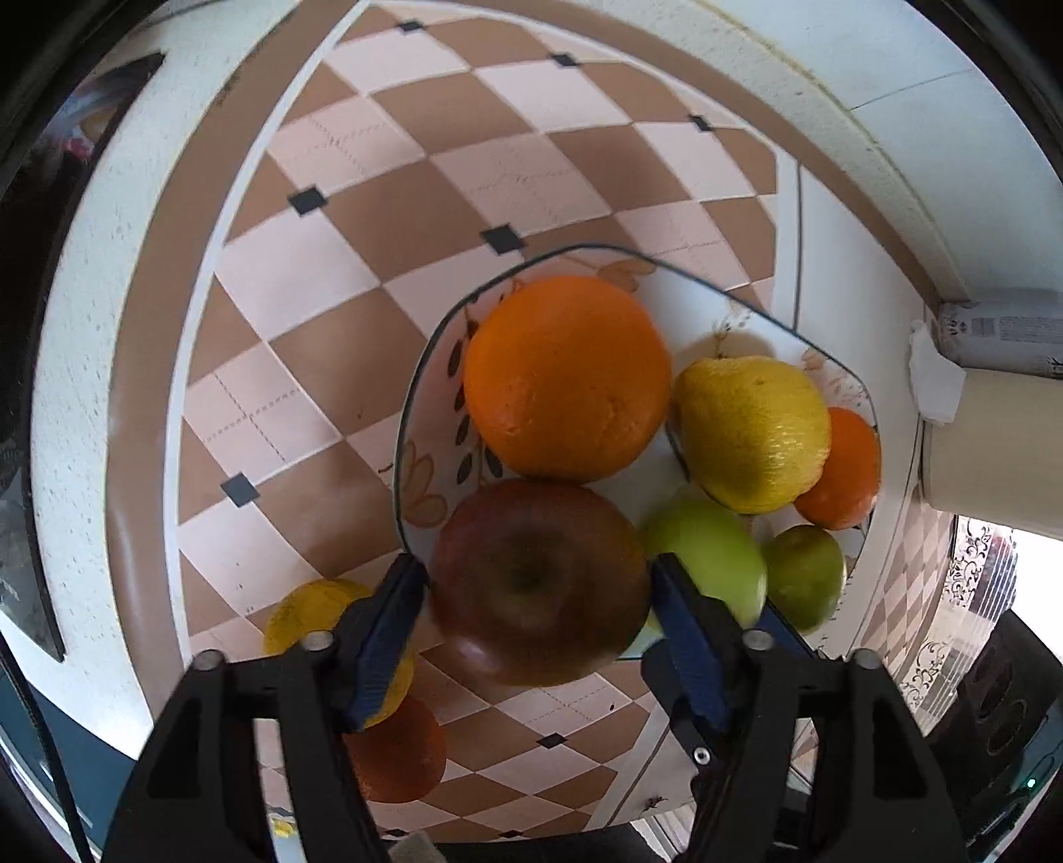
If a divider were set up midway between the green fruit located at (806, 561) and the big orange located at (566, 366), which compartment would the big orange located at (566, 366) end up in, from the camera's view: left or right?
left
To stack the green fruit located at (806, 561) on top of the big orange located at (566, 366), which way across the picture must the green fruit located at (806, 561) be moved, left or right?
left
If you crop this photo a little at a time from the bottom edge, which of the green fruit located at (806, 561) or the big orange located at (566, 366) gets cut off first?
the green fruit
